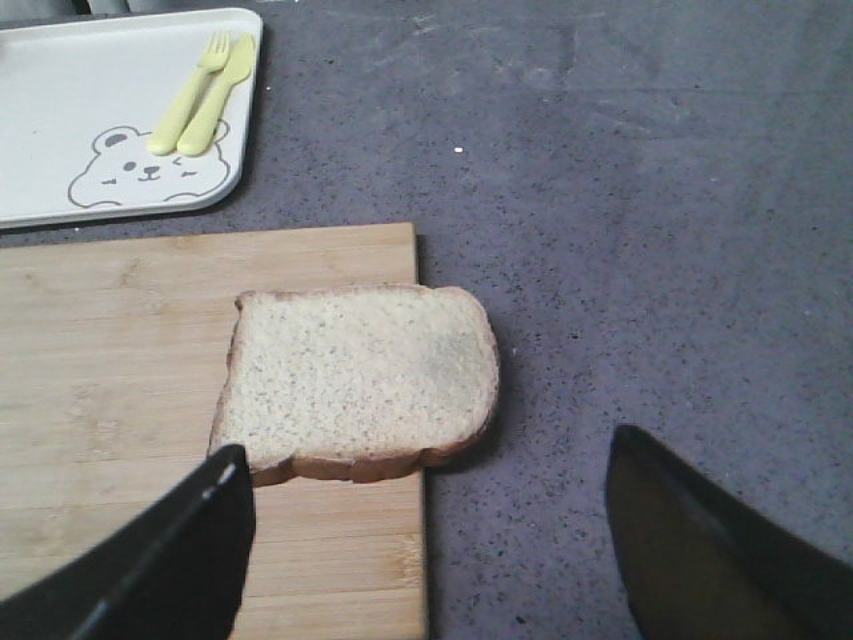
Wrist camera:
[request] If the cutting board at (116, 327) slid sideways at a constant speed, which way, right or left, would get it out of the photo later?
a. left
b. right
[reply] b. right
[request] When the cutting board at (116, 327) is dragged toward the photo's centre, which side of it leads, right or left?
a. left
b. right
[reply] b. right
